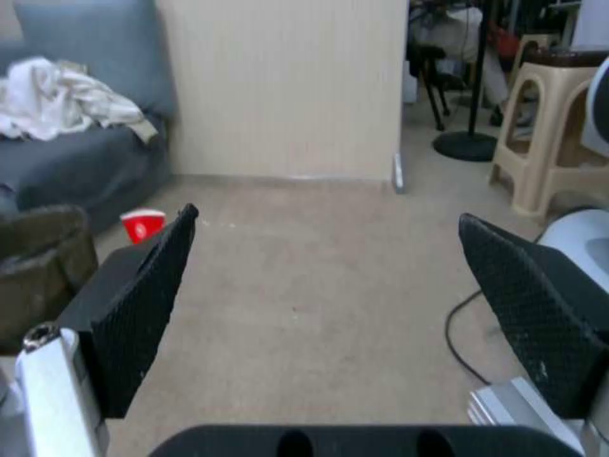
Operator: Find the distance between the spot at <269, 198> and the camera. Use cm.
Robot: 141 cm.
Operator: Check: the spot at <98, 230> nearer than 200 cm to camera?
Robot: Yep.
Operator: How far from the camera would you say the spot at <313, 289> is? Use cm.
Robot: 92 cm.
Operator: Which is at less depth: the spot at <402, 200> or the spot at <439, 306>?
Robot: The spot at <439, 306>.
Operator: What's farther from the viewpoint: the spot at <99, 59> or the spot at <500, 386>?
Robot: The spot at <99, 59>.
